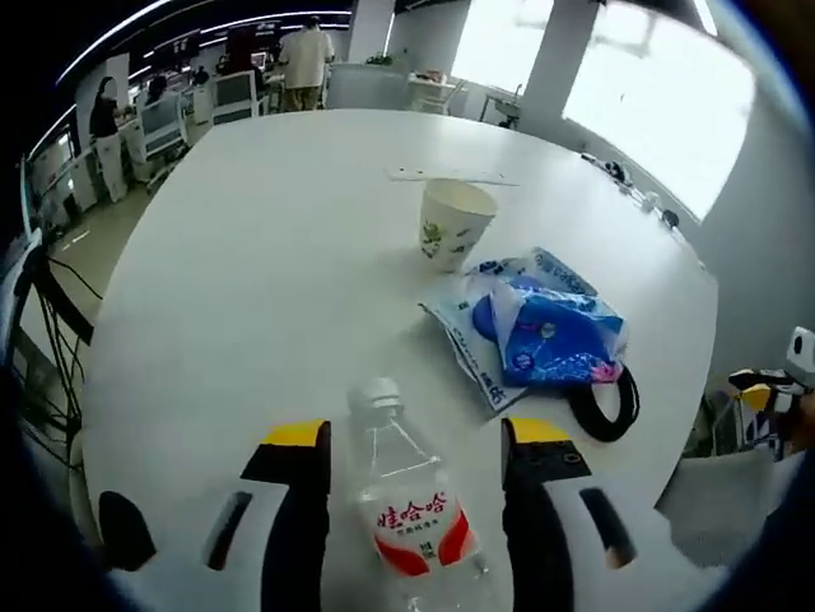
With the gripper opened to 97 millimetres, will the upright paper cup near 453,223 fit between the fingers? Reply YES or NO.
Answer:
YES
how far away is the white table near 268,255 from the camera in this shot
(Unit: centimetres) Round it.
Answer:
25 centimetres
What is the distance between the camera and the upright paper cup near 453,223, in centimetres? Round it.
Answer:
23 centimetres
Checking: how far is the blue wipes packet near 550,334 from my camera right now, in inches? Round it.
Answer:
9 inches
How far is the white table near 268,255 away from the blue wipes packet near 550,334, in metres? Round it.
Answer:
0.29 metres
